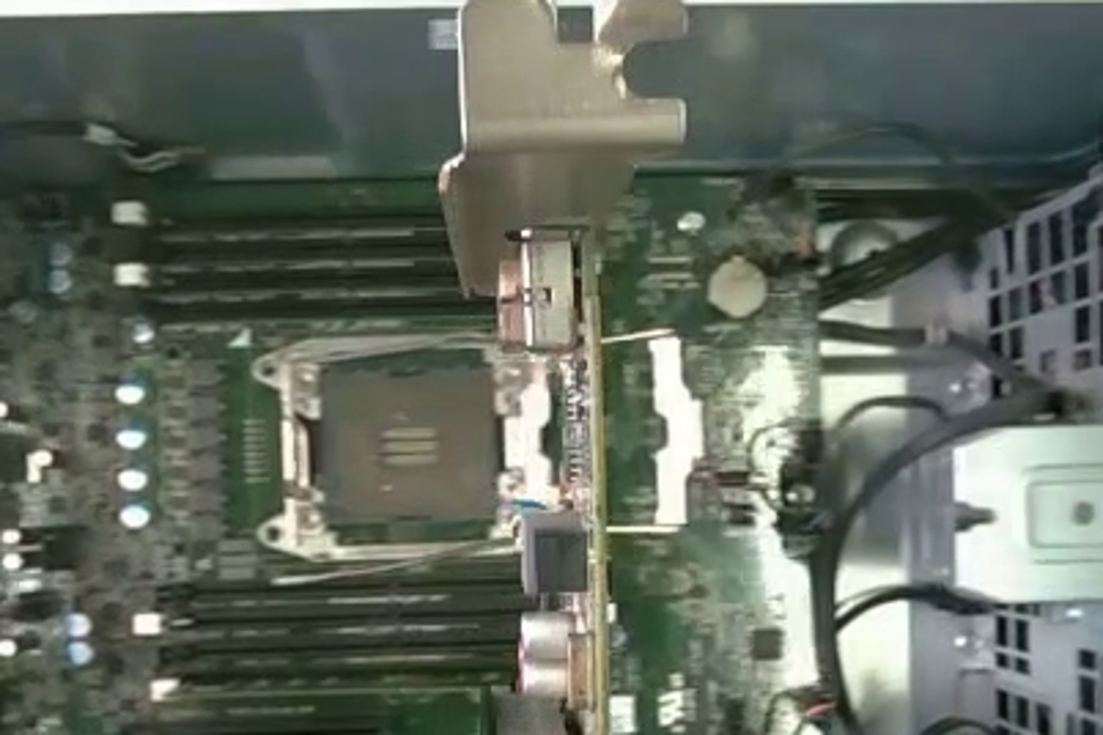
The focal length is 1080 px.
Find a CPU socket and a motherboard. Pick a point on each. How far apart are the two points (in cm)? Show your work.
CPU socket: at (412, 434), depth ≈ 36.7 cm
Motherboard: at (212, 527), depth ≈ 36.3 cm
Offset in the image plane ≈ 7.4 cm
Depth offset = 36.7 − 36.3 = 0.4 cm
Distance = √(offset in the image plane² + depth offset²) = √(7.4² + 0.4²) = 7.4 cm
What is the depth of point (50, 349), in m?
0.36
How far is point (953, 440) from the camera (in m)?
0.30
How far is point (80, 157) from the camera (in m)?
0.33
